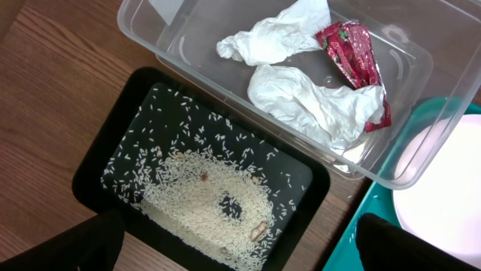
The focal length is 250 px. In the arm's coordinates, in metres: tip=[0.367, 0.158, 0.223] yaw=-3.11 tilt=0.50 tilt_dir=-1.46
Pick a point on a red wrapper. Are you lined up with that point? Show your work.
Red wrapper: pixel (344, 38)
Going straight down, the gripper lands at: (248, 169)
Error right in the image ≈ 0.111 m
Error up in the image ≈ 0.156 m
Image right, in the arm's axes = (cos(yaw), sin(yaw)) = (cos(-3.11), sin(-3.11)) = (-1.000, -0.032)
Image up, in the arm's axes = (-sin(yaw), cos(yaw)) = (0.032, -1.000)
Move = error right * image right + error up * image up = 0.111 * (-1.000, -0.032) + 0.156 * (0.032, -1.000) = (-0.106, -0.160) m
New position = tip + move = (0.367, 0.158) + (-0.106, -0.160) = (0.261, -0.002) m
Distance to move = sqrt((-0.106)^2 + (-0.160)^2) = 0.192 m
Lined up (within 0.02 m)? 0.192 >= 0.02, so no
